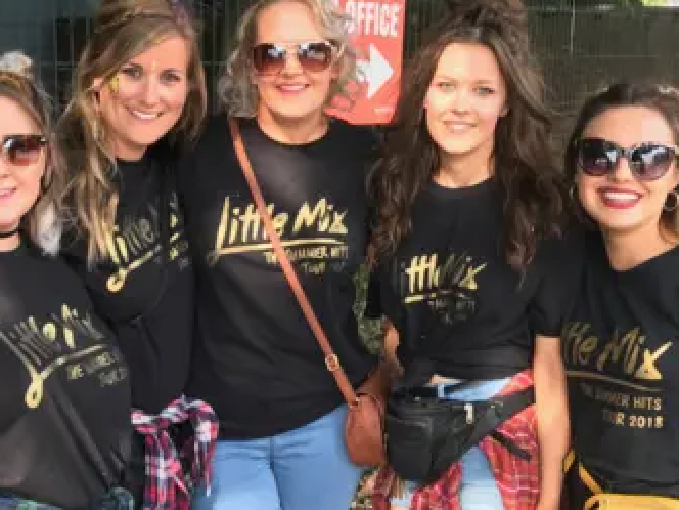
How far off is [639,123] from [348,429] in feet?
3.18

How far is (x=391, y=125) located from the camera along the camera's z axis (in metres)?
2.60

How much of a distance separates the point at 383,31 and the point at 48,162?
119 inches

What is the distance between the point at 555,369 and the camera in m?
2.45

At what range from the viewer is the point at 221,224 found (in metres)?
2.52

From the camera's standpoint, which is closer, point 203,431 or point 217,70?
point 203,431

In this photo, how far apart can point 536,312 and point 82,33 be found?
11.5 ft

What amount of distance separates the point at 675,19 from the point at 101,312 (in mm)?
6933

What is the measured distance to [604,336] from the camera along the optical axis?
7.56 feet

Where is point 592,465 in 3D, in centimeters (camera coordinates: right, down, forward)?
(54, 45, 233)

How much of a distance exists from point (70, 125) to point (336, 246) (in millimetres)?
686

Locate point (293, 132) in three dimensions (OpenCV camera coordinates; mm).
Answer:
(-113, -298, 2623)

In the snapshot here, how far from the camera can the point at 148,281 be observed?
7.80 ft

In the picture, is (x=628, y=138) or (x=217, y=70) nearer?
(x=628, y=138)

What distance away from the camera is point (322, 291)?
258 centimetres

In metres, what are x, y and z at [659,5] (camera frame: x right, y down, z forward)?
(2.44, -1.91, 8.48)

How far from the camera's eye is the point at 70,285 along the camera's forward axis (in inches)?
83.0

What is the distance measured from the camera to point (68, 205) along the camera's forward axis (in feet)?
7.43

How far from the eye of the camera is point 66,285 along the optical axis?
6.87 ft

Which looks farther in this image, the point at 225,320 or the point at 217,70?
the point at 217,70

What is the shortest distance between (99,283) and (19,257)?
293 mm
